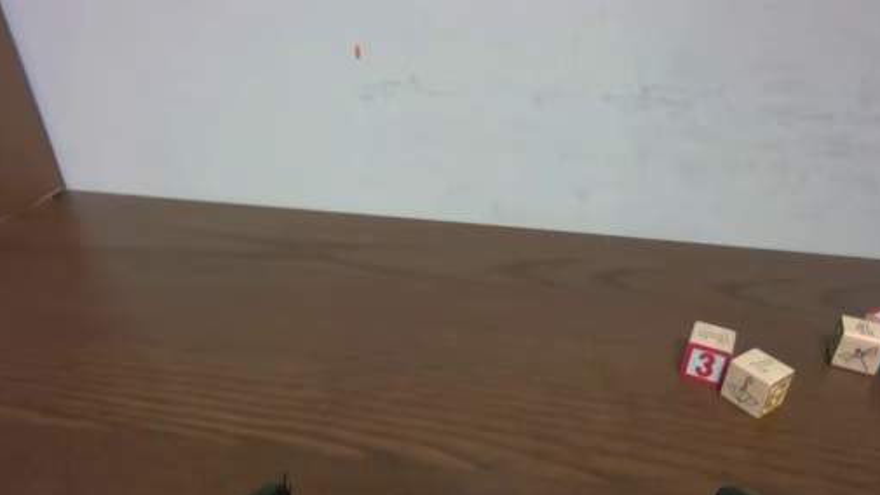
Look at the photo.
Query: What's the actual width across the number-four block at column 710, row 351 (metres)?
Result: 0.028 m.
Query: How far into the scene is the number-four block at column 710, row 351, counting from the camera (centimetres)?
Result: 38.5 cm.
